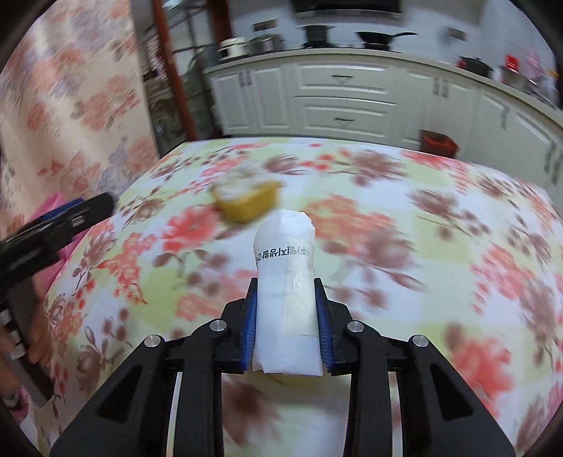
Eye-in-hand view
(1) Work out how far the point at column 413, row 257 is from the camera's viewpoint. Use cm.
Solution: The depth is 14.9 cm.
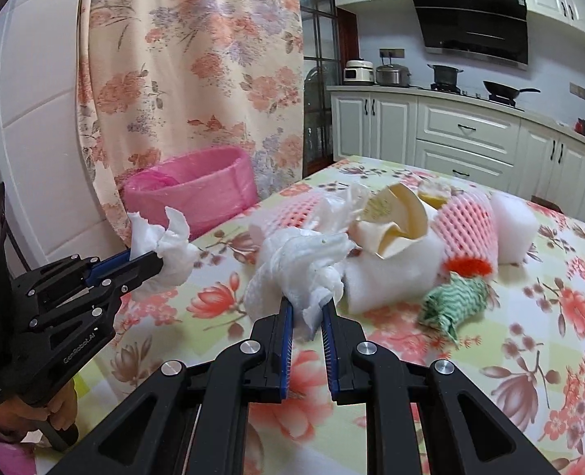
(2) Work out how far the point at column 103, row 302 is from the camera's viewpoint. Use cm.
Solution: The depth is 11.7 cm.
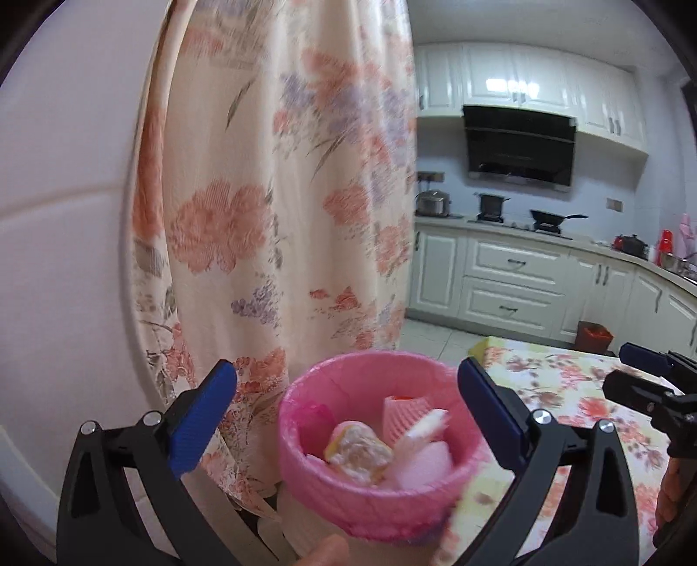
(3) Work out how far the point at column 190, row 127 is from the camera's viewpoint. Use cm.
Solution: The depth is 18.5 cm.
